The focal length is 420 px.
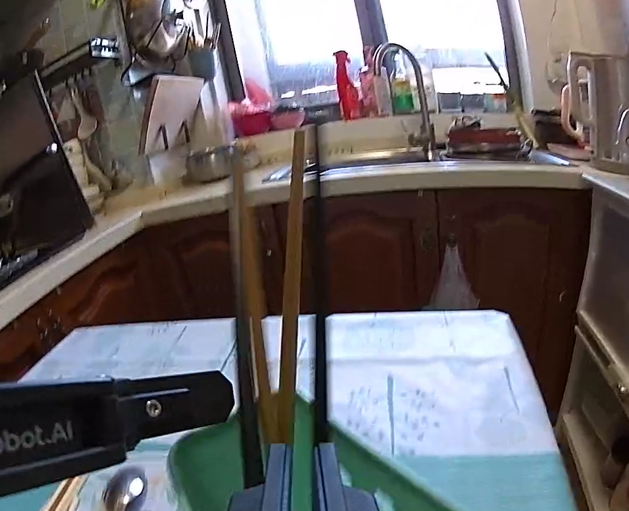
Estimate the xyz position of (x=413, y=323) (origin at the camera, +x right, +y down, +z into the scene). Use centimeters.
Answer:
(11.5, 7.6, 46.6)

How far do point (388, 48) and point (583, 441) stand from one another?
120.5 cm

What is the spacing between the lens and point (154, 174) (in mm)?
1148

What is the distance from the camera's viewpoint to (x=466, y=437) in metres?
0.286

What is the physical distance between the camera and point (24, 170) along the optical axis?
0.630 meters

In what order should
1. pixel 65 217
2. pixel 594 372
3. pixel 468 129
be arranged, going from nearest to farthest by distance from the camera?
pixel 594 372 < pixel 65 217 < pixel 468 129

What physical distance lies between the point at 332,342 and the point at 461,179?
21.91 inches

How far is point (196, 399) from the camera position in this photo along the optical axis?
12.0cm

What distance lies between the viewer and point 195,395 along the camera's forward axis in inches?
4.72

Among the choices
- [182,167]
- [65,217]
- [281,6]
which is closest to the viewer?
[65,217]

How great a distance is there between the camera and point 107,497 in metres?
0.262

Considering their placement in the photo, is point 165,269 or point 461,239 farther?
point 165,269

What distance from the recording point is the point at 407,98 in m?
1.329

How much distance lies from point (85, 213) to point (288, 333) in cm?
94.1

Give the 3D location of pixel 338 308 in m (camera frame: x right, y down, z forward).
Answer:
(0.057, 0.128, 0.988)

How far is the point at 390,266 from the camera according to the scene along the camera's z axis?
93.8 centimetres

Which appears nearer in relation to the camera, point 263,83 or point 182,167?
point 182,167

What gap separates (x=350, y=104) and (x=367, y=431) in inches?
49.61

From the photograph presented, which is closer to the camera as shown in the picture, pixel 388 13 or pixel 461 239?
pixel 461 239

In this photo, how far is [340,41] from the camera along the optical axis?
1.427 m

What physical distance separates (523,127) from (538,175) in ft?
1.771

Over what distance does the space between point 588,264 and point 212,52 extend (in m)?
1.284

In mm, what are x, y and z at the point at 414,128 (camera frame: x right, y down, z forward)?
(315, -417, 1261)
